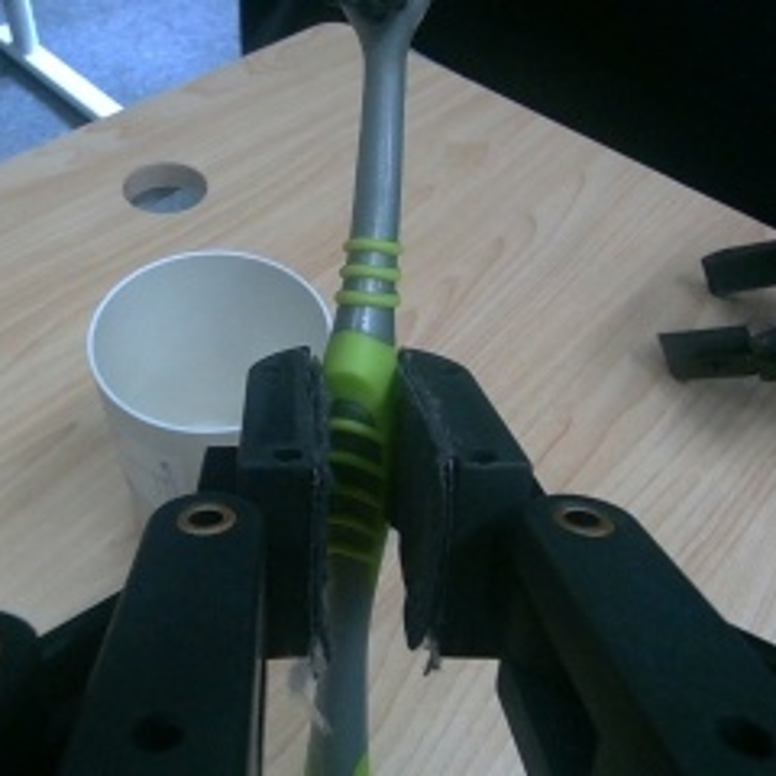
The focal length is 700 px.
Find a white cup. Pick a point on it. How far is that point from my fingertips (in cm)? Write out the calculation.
Where the fingertips would meet: at (347, 435), depth ~ 11.4 cm
White cup: at (215, 308), depth ~ 25.1 cm
Forward = object depth - fingertip depth = 25.1 - 11.4 = 13.7 cm
Right of the fingertips ~ -3.6 cm
Down from the fingertips ~ -3.6 cm
Straight-line distance = sqrt(forward**2 + right**2 + down**2) = sqrt(13.7**2 + (-3.6)**2 + (-3.6)**2) = 14.6 cm
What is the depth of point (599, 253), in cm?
40.5
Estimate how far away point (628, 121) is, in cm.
118.8
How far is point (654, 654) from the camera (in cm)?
5.4
